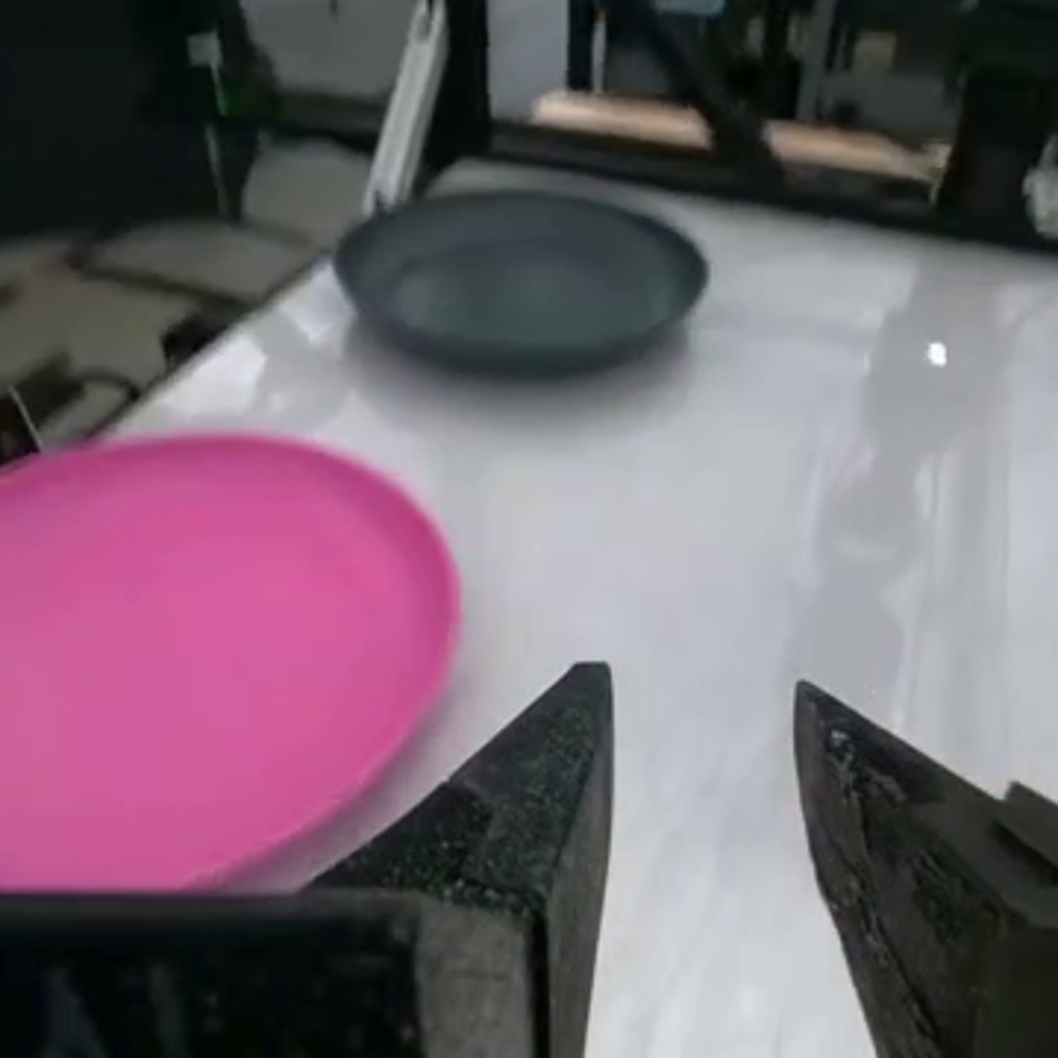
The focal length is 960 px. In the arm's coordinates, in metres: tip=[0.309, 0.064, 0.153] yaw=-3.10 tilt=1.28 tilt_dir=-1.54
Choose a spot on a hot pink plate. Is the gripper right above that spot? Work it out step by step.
Hot pink plate: pixel (113, 674)
Where the gripper would land: below the image
Error right in the image ≈ -0.162 m
Error up in the image ≈ 0.138 m
Image right, in the arm's axes = (cos(yaw), sin(yaw)) = (cos(-3.10), sin(-3.10)) = (-0.999, -0.042)
Image up, in the arm's axes = (-sin(yaw), cos(yaw)) = (0.042, -0.999)
Move = error right × image right + error up × image up = -0.162 × (-0.999, -0.042) + 0.138 × (0.042, -0.999) = (0.168, -0.131) m
Target = tip + move = (0.309, 0.064) + (0.168, -0.131) = (0.477, -0.067) m
Distance to move = √(0.168² + (-0.131)²) = 0.213 m
Lined up (within 0.02 m)? 0.213 ≥ 0.02, so no
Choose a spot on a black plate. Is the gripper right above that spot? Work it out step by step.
Black plate: pixel (512, 280)
Where the gripper would land: below the image
Error right in the image ≈ -0.054 m
Error up in the image ≈ 0.425 m
Image right, in the arm's axes = (cos(yaw), sin(yaw)) = (cos(-3.10), sin(-3.10)) = (-0.999, -0.042)
Image up, in the arm's axes = (-sin(yaw), cos(yaw)) = (0.042, -0.999)
Move = error right × image right + error up × image up = -0.054 × (-0.999, -0.042) + 0.425 × (0.042, -0.999) = (0.072, -0.422) m
Target = tip + move = (0.309, 0.064) + (0.072, -0.422) = (0.381, -0.358) m
Distance to move = √(0.072² + (-0.422)²) = 0.428 m
Lined up (within 0.02 m)? 0.428 ≥ 0.02, so no
